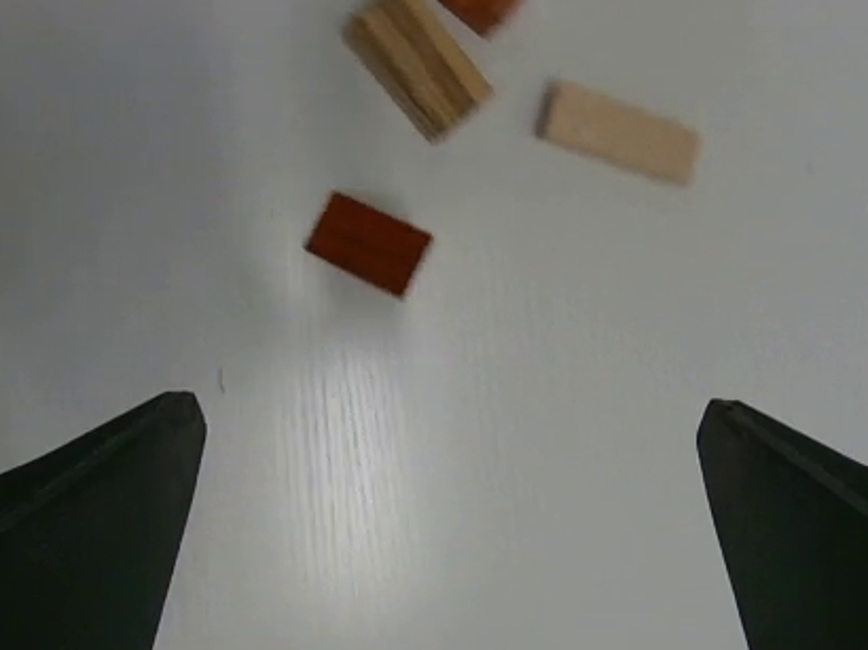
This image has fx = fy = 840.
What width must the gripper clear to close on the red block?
28 millimetres
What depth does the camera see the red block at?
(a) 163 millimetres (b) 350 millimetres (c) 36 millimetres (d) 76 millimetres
(b) 350 millimetres
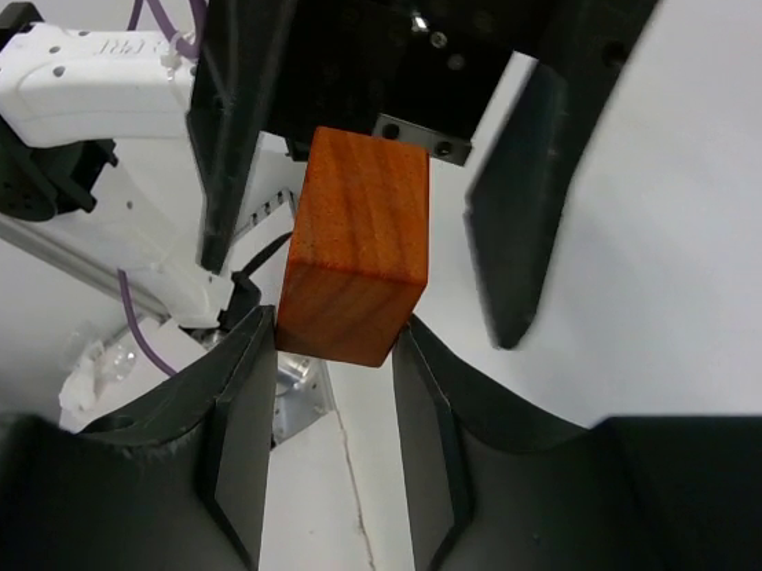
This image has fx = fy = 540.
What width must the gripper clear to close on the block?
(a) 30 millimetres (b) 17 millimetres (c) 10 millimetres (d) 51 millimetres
(a) 30 millimetres
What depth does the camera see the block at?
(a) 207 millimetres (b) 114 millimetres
(b) 114 millimetres
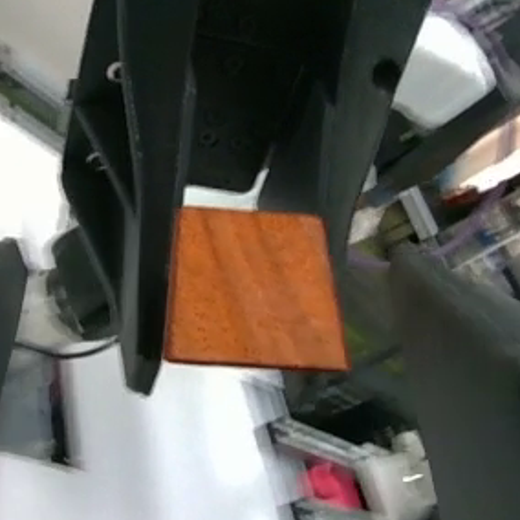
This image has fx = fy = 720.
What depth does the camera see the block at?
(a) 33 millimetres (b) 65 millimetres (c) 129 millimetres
(c) 129 millimetres
